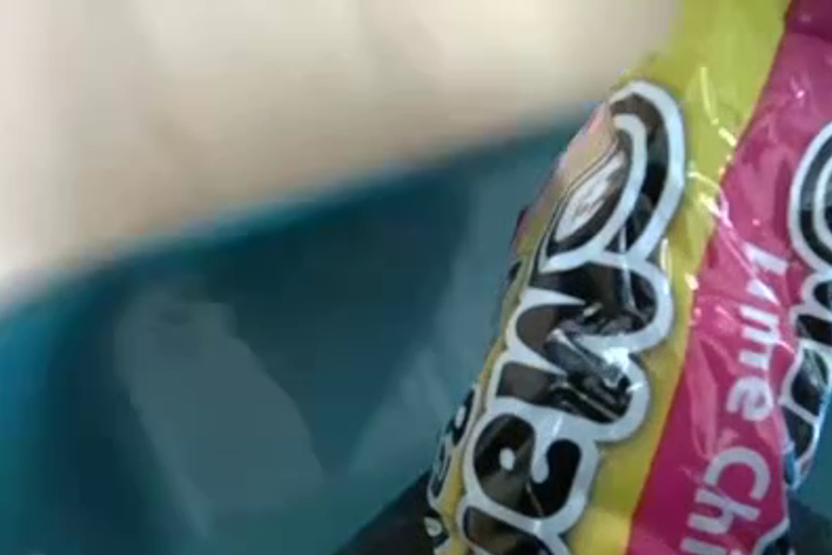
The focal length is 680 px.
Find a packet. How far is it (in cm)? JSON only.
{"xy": [709, 230], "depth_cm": 7.0}
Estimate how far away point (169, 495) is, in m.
0.181
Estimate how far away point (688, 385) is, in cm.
6.8
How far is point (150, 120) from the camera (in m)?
0.147
